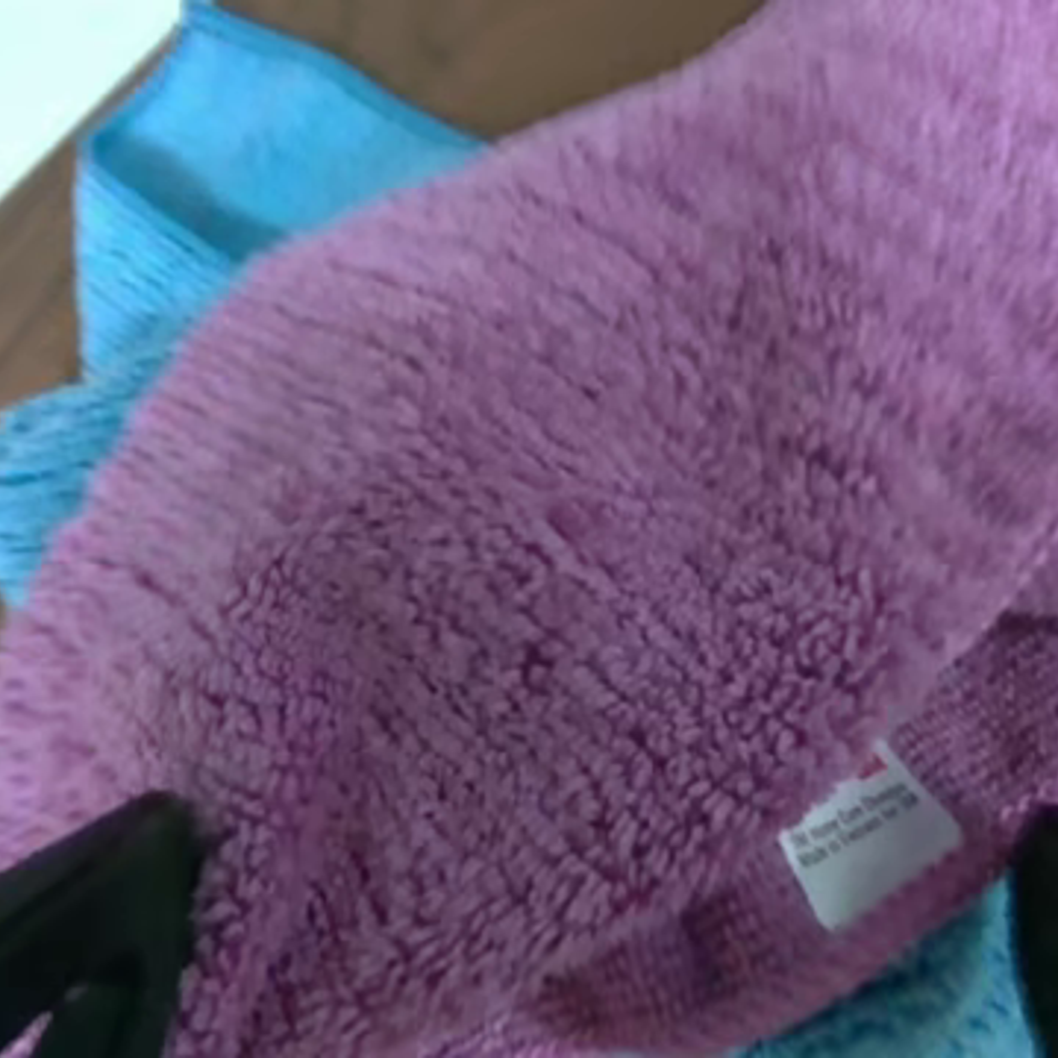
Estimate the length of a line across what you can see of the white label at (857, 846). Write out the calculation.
True span ≈ 1.6 cm
Edge pixels: (805, 895), (922, 788)
Apparent span = √((922 - 805)² + (895 - 788)²) = 159 px
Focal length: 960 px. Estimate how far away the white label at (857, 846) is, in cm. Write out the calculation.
Distance from the camera = focal length · true span / apparent span = 960 · 1.6 / 159 = 9.7 cm
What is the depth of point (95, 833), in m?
0.082
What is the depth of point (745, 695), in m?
0.089
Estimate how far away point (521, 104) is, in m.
0.189
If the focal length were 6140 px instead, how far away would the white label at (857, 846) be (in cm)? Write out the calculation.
Distance from the camera = focal length · true span / apparent span = 6140 · 1.6 / 159 = 61.8 cm
